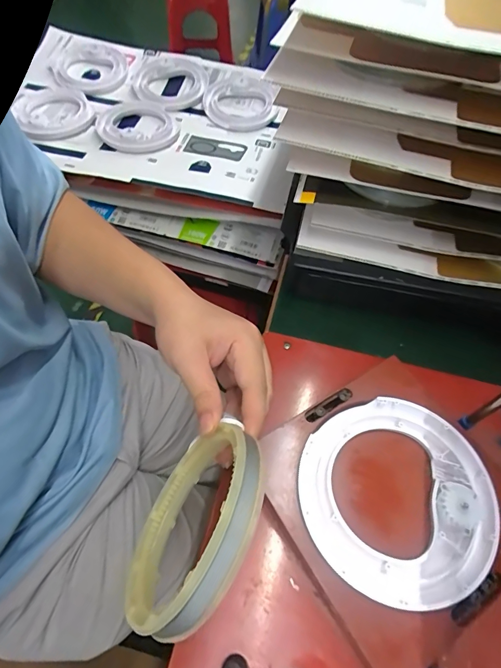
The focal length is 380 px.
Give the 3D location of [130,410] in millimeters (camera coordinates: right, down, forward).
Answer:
(-168, 107, 533)

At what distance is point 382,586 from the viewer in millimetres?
237

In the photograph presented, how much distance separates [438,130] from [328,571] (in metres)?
0.325

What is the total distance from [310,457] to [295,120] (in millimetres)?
268

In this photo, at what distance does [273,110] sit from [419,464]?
0.631m

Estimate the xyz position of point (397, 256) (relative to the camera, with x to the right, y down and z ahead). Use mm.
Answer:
(154, -81, 401)

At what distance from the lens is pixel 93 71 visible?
0.696 meters

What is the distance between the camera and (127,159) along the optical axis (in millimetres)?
597

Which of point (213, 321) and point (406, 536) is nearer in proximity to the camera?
point (406, 536)

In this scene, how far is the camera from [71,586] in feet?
1.422

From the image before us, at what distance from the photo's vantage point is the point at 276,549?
273 mm

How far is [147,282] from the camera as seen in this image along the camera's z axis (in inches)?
13.80

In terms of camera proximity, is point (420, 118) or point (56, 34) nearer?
point (420, 118)

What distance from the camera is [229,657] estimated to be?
247 mm

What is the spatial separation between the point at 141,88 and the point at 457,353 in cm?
67.0

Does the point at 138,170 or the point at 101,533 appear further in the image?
the point at 138,170

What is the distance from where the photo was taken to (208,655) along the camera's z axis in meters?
0.244

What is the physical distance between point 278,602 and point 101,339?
1.437 ft

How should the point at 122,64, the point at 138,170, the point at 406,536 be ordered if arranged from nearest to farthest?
the point at 406,536, the point at 138,170, the point at 122,64

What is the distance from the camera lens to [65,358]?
450mm

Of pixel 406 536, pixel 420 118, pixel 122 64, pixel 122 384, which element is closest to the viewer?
pixel 406 536

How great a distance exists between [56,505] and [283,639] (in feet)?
1.005

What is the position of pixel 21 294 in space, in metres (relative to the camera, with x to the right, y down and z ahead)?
(-0.207, -0.036, 0.345)
